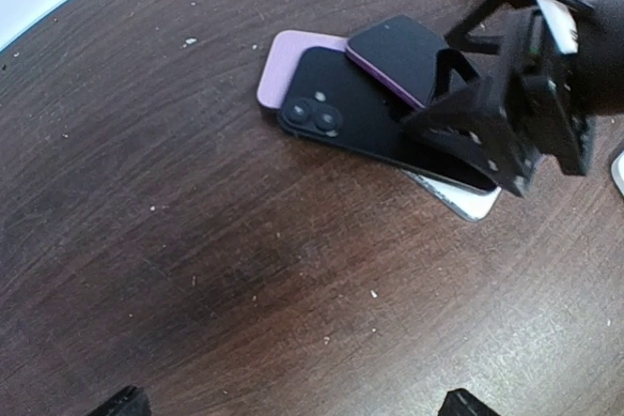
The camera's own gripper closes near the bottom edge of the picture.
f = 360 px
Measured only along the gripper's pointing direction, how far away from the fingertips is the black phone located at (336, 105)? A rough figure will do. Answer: 17 cm ahead.
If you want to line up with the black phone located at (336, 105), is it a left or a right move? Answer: Looks like right.
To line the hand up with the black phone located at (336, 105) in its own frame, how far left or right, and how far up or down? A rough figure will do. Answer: Move the gripper 3 cm right and 7 cm up.
